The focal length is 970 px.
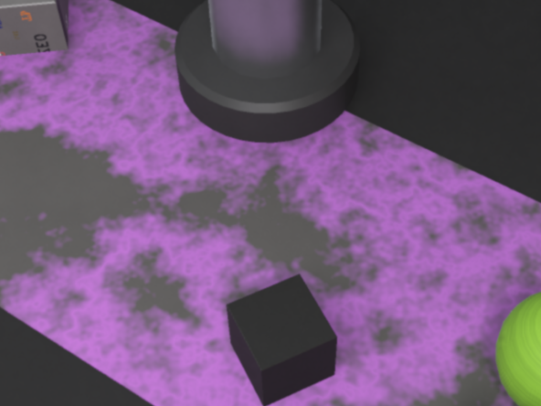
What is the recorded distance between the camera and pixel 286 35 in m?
0.559

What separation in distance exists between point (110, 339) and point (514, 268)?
8.90 inches

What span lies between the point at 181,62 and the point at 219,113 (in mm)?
42

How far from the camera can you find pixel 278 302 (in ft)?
1.586

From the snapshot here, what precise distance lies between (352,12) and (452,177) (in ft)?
0.514

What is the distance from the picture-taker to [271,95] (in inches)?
22.67

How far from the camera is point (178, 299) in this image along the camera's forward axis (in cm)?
53.4

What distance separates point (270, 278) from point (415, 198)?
0.101 m

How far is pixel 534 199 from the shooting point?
571 millimetres

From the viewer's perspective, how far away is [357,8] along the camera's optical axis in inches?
26.49

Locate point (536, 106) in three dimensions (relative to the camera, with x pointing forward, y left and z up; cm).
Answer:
(61.5, -16.9, 6.1)

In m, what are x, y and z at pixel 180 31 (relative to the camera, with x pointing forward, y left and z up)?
(0.613, 0.057, 0.108)

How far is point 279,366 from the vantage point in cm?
46.6

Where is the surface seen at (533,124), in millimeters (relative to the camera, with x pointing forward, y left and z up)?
(606, -164, 49)

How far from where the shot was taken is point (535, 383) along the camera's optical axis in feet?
1.474

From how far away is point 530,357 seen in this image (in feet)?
1.476
